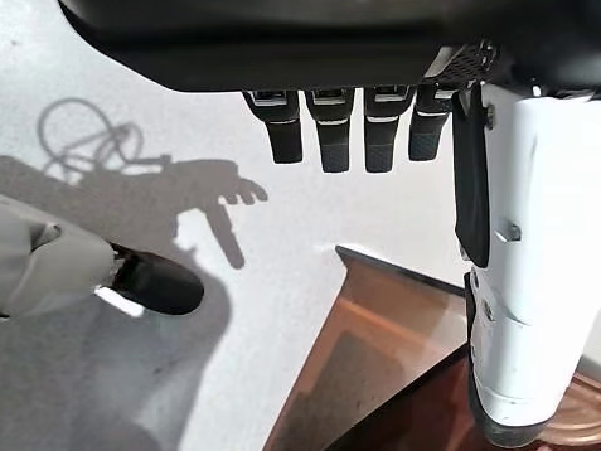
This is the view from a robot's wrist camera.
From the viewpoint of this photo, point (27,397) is fifty centimetres away.
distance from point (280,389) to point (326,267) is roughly eighteen centimetres
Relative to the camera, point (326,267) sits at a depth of sixty-three centimetres.
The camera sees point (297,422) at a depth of sixty centimetres.
